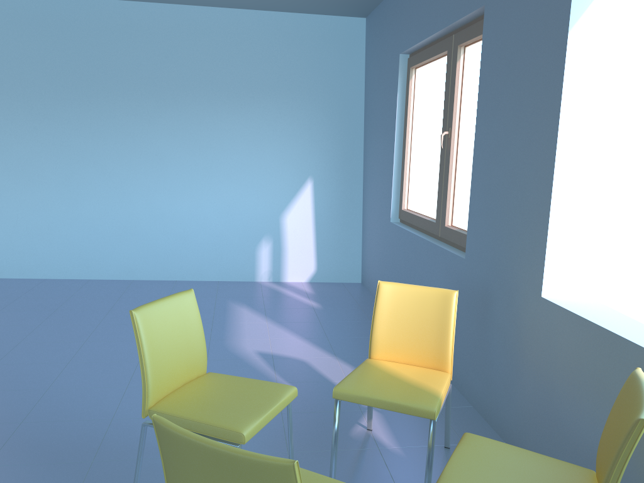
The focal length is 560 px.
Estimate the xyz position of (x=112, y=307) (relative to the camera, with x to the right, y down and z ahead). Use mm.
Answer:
(-1615, 506, 4295)

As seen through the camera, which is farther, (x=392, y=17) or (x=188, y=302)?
(x=392, y=17)

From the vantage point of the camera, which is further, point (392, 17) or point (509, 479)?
point (392, 17)

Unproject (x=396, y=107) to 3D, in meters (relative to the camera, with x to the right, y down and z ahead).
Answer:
(0.57, -1.02, 4.23)

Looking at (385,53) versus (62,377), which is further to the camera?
(385,53)

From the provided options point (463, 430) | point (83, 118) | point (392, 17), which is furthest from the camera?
point (83, 118)

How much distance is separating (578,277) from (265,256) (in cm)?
341

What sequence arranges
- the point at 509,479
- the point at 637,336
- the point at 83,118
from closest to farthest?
the point at 509,479
the point at 637,336
the point at 83,118

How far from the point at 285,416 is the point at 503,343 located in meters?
1.06

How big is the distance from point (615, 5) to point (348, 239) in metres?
3.51

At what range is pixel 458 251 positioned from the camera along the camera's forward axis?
10.3 ft

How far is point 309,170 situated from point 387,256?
1.30m

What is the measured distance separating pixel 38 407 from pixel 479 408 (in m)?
2.12

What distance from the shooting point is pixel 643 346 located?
1641mm

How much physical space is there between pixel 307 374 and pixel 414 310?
3.38ft

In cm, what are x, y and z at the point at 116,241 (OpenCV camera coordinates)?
(-188, 0, 509)

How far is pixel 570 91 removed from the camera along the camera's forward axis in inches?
81.4

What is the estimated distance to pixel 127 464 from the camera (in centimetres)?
220

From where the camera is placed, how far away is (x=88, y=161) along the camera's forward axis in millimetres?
4967

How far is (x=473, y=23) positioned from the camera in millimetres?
3041

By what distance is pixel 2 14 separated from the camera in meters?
4.82

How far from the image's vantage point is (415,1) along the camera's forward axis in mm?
3805

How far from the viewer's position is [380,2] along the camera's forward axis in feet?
15.5
